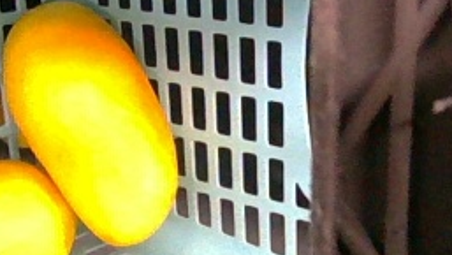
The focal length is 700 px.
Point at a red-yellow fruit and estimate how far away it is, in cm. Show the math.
Position in the image: (85, 109)
Endpoints: (33, 11), (154, 230)
Span in the image = sqrt((154 - 33)^2 + (230 - 11)^2) = 250 px
Real span ≈ 10.9 cm
Distance = focal length * real span / span in the image = 700 * 10.9 / 250 = 30.5 cm
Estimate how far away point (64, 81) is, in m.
0.285
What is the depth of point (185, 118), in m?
0.329
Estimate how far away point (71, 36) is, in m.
0.295
